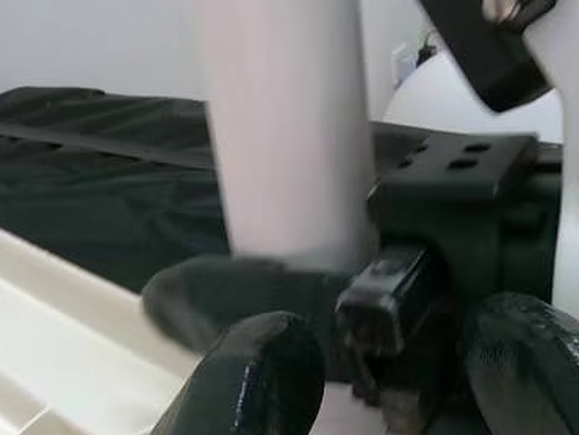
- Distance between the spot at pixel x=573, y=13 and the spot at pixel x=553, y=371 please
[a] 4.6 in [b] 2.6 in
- [b] 2.6 in
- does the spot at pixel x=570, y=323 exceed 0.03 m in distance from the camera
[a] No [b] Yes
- [b] Yes
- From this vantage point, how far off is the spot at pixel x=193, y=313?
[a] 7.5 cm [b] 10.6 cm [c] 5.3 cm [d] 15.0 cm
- [d] 15.0 cm
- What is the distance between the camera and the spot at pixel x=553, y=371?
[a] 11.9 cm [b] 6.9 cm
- [b] 6.9 cm
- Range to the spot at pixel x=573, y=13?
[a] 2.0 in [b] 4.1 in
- [b] 4.1 in
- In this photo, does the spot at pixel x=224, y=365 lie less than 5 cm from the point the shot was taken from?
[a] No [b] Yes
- [a] No
